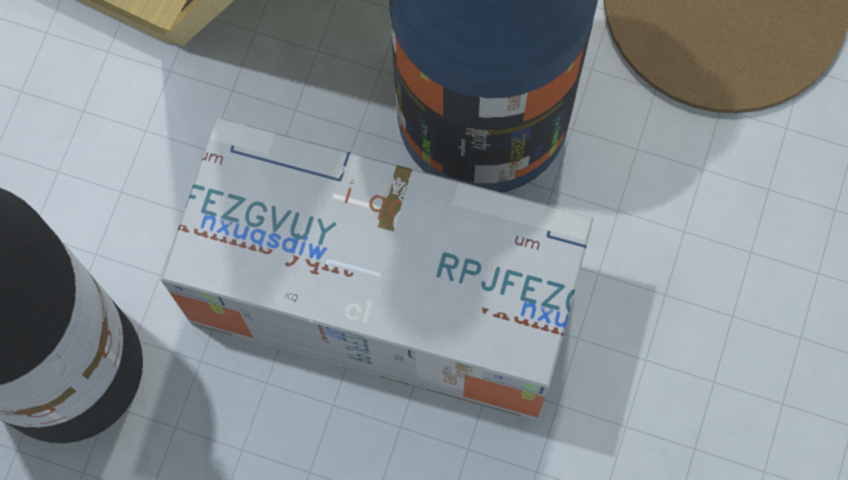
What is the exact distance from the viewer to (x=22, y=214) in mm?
459

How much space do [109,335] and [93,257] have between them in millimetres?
80

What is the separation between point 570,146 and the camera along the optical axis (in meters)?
0.62

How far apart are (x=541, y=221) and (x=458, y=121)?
45 mm

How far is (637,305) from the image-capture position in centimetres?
60.2

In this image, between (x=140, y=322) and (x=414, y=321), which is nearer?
(x=414, y=321)

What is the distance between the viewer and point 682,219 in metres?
0.61

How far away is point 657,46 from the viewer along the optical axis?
62.7 cm

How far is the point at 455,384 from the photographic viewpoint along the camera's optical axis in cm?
56.5

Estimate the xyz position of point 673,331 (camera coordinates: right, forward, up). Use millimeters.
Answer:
(97, 599, -35)

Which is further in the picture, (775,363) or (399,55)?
(775,363)

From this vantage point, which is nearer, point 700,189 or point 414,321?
point 414,321

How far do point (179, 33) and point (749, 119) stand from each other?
230 millimetres

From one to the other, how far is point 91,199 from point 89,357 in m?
0.11

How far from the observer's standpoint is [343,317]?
530mm

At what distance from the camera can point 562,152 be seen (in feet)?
2.03

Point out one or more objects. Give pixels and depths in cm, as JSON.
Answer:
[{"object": "box", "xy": [377, 267], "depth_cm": 53.5}]

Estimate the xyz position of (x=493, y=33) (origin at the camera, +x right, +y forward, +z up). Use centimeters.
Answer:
(2.2, 48.4, 6.5)
